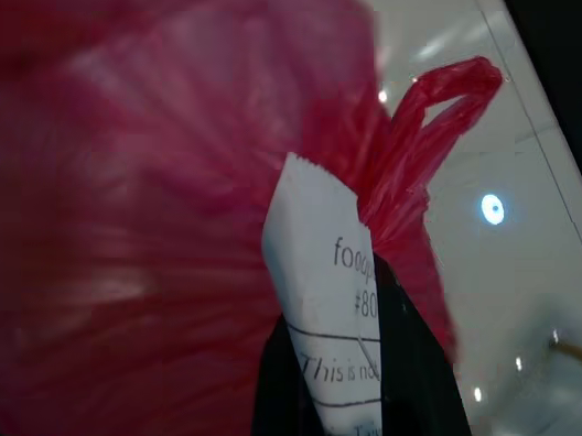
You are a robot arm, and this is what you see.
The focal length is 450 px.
The estimated distance from the spot at (450, 433) to the white printed receipt at (331, 304) is 0.025 metres.
The white printed receipt at (331, 304) appears at a camera distance of 0.071 metres.
The spot at (324, 350) lies at roughly 0.066 metres from the camera.
Along the camera's viewing axis, the spot at (306, 369) is 0.063 metres out.
From the viewpoint of this photo, the spot at (275, 378) is 0.066 metres away.
The spot at (355, 301) has a depth from the camera of 0.076 metres.
